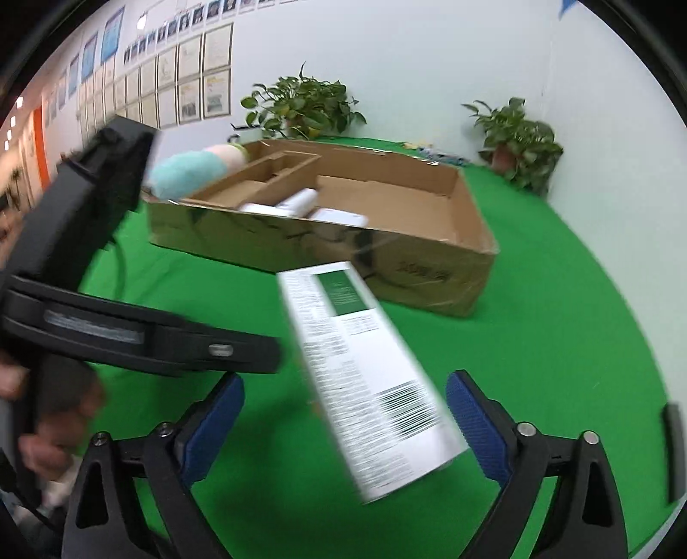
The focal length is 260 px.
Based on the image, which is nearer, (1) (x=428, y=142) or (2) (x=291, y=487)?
(2) (x=291, y=487)

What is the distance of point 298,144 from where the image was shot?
19.82 inches

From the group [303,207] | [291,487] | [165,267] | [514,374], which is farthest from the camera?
[303,207]

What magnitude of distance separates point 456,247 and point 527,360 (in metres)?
0.132

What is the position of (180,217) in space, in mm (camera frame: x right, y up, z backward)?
(-187, 92, -248)

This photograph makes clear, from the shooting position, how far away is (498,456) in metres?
0.062

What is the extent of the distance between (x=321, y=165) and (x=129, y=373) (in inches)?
20.79

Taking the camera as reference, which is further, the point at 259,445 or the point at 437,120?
the point at 437,120

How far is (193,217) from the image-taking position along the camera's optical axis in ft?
0.807

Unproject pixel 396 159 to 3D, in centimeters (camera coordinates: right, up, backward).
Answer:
(10.4, 28.7, -48.8)

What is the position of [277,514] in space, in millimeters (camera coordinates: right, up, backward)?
(-39, -122, -111)

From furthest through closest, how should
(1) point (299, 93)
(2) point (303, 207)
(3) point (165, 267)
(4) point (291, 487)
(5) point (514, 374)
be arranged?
(1) point (299, 93), (2) point (303, 207), (3) point (165, 267), (5) point (514, 374), (4) point (291, 487)

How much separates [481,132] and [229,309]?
4.714ft

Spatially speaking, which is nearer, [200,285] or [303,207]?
[200,285]

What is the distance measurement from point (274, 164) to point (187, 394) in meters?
0.459

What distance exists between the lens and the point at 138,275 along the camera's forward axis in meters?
0.250

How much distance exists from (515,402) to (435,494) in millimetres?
105

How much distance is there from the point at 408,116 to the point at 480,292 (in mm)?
1299

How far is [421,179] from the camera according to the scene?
0.507m

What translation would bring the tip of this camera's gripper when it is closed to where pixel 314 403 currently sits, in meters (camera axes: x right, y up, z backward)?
(-0.022, -0.034, -0.040)

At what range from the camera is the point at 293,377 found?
0.183 m

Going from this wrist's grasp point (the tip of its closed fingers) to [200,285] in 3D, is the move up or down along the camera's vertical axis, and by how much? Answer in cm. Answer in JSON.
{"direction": "up", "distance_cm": 5.1}

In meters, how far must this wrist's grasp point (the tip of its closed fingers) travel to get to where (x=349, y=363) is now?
0.023

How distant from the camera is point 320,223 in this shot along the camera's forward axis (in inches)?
9.21

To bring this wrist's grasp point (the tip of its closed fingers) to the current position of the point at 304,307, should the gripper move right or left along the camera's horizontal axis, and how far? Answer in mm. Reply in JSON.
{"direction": "left", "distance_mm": 30}

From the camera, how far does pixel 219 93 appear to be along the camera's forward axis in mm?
1282

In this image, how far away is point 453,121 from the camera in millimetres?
1061
